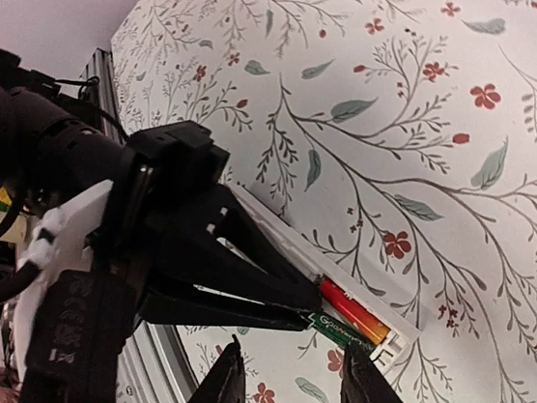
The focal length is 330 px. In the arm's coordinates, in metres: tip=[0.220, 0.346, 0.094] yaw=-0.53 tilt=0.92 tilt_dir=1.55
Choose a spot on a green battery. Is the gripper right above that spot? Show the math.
Green battery: at (340, 333)
Spot straight below the gripper: (363, 330)
Offset right in the image ≈ -0.011 m
Offset up in the image ≈ -0.001 m
Image right, in the arm's axes = (cos(yaw), sin(yaw)) = (cos(-0.53), sin(-0.53)) = (0.863, -0.506)
Image up, in the arm's axes = (-sin(yaw), cos(yaw)) = (0.506, 0.863)
Move = offset right * image right + offset up * image up = -0.011 * (0.863, -0.506) + (-0.001) * (0.506, 0.863) = (-0.010, 0.005) m
New position = tip + move = (0.220, 0.346) + (-0.010, 0.005) = (0.210, 0.351) m
Distance to move = sqrt((-0.010)^2 + 0.005^2) = 0.011 m
Lined up (within 0.02 m)? 0.011 < 0.02, so yes
